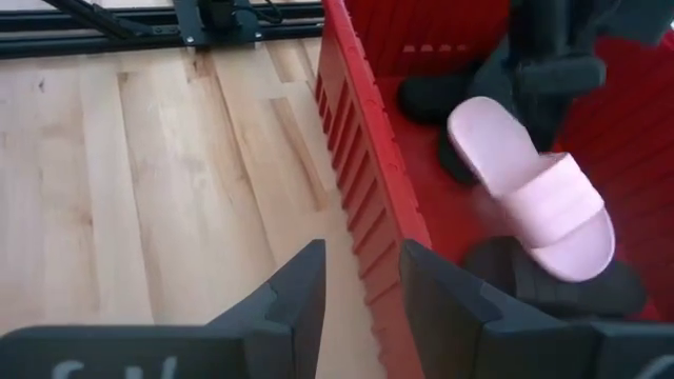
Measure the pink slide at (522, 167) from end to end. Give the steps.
Physical size ≈ 24.4 cm
Edges: (472, 98), (599, 273)
Size in the image = √((599 − 472)² + (273 − 98)²) = 216 px
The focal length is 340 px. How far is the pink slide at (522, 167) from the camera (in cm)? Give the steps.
Depth = focal length × physical size / size in the image = 340 × 24.4 / 216 = 38.4 cm
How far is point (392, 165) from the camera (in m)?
0.257
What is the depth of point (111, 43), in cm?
50.1
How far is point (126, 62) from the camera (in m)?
0.505
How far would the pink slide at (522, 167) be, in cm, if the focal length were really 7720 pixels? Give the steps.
Depth = focal length × physical size / size in the image = 7720 × 24.4 / 216 = 872.1 cm
